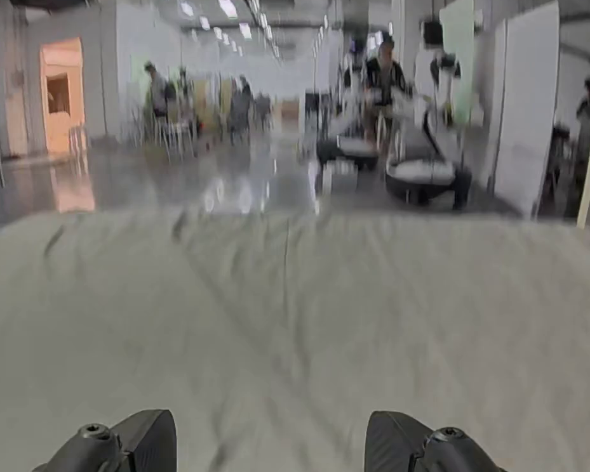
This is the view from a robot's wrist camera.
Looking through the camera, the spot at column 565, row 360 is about 43.8 centimeters away.
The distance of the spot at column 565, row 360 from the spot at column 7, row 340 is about 86.4 centimeters.
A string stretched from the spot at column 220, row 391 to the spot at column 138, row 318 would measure 20.8 centimeters.
